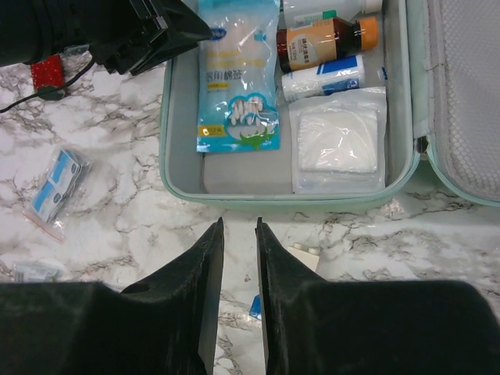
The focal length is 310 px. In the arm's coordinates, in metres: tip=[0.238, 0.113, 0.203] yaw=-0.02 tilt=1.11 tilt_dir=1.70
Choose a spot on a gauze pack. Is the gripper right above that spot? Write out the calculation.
Gauze pack: at (339, 148)
Going straight down, the gripper lands at: (300, 243)
Offset right in the picture ≈ 0.047 m
Offset up in the picture ≈ 0.091 m
Picture right, in the arm's axes = (cos(yaw), sin(yaw)) = (cos(-0.02), sin(-0.02)) = (1.000, -0.020)
Picture up, in the arm's axes = (-sin(yaw), cos(yaw)) = (0.020, 1.000)
Move = offset right × picture right + offset up × picture up = 0.047 × (1.000, -0.020) + 0.091 × (0.020, 1.000) = (0.049, 0.090) m
Goal = tip + move = (0.238, 0.113) + (0.049, 0.090) = (0.287, 0.203) m
Length of the move = √(0.049² + 0.090²) = 0.102 m
Lined up (within 0.02 m)? 0.102 ≥ 0.02, so no
